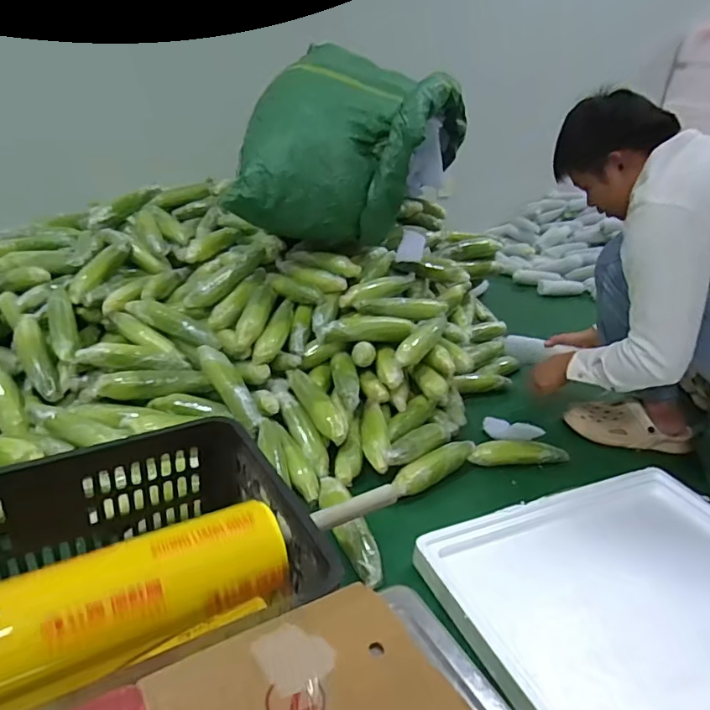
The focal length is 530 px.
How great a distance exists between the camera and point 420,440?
3.502 feet

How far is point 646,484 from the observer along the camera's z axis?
3.352ft

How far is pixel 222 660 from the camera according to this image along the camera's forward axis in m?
0.404

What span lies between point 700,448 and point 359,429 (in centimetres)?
75.1

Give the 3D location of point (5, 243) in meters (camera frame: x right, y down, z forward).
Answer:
(-0.958, -0.305, 1.459)

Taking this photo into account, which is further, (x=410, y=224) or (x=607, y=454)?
(x=410, y=224)

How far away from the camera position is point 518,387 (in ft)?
4.652

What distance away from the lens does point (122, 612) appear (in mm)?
459

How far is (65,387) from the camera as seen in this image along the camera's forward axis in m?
1.136

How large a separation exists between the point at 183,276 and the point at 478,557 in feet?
3.173

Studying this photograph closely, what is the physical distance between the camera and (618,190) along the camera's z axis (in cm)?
107.5

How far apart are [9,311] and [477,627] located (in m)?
1.216

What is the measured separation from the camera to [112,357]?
3.675 ft

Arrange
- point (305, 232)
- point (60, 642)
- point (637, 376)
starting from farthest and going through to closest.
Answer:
1. point (305, 232)
2. point (637, 376)
3. point (60, 642)

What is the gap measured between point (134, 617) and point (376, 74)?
1256 millimetres

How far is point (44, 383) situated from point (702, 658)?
4.124 ft

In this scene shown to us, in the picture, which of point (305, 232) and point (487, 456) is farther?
point (305, 232)

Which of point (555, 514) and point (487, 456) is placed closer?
point (555, 514)

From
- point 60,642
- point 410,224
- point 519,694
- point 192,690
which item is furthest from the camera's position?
point 410,224

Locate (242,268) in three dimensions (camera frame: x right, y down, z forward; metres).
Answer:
(-0.269, -0.207, 1.279)

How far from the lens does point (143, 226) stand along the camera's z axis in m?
1.370

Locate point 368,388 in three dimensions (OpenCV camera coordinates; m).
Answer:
(0.031, 0.075, 1.181)

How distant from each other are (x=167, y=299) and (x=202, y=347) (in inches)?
8.90
